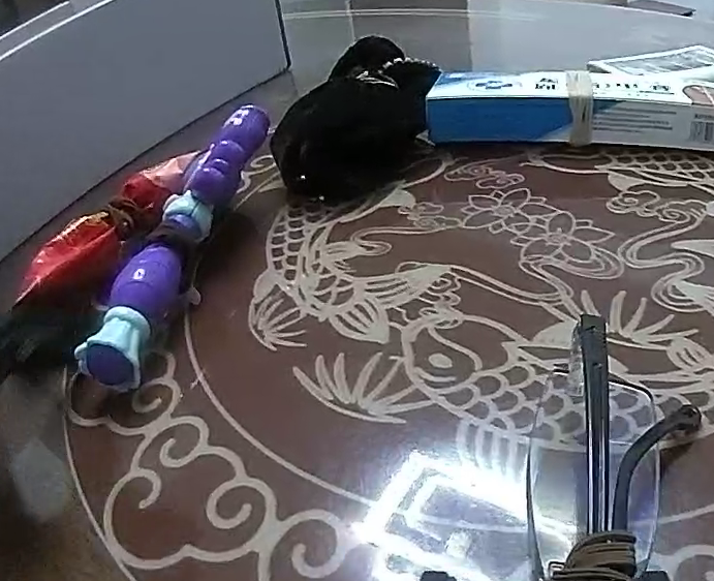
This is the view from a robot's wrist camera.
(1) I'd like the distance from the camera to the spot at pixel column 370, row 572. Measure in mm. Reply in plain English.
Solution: The camera sees the spot at pixel column 370, row 572 at a depth of 134 millimeters.
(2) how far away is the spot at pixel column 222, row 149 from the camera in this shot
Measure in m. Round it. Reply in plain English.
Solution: The depth of the spot at pixel column 222, row 149 is 0.25 meters.
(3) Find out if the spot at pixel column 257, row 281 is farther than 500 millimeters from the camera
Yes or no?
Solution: no
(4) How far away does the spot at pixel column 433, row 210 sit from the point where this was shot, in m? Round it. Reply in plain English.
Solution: Measured from the camera, the spot at pixel column 433, row 210 is 0.25 meters away.
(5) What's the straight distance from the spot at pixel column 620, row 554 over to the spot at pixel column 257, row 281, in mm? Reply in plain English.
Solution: The distance from the spot at pixel column 620, row 554 to the spot at pixel column 257, row 281 is 169 millimeters.
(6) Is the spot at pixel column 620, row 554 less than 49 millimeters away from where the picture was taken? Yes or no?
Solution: no
